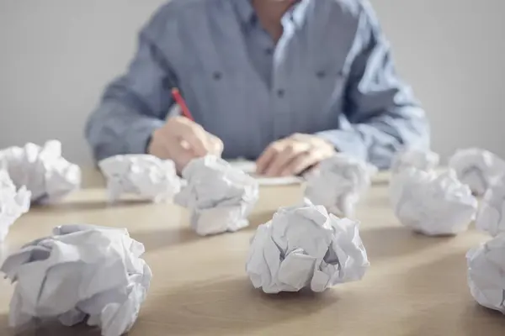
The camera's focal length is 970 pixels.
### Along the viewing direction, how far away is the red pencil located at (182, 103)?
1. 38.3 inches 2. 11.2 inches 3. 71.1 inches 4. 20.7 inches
3.

